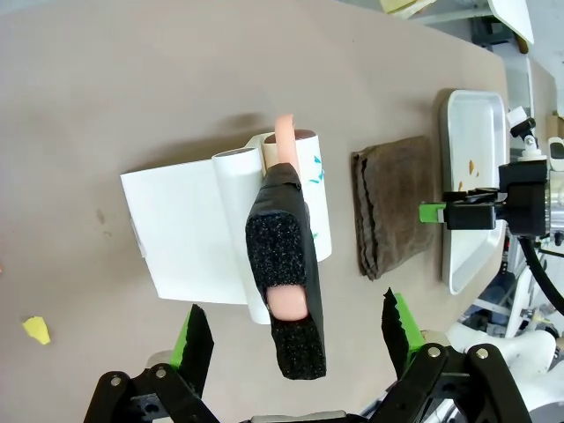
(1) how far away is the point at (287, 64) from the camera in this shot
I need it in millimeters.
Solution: I'd say 266 millimeters.
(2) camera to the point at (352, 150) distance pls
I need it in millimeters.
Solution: Depth: 333 millimeters.
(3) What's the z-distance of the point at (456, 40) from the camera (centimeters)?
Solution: It's 44.2 centimeters away.
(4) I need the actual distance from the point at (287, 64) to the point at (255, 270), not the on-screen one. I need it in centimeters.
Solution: About 22.3 centimeters.
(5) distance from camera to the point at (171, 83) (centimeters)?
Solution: Its depth is about 21.1 centimeters.
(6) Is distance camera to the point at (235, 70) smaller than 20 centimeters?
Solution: no
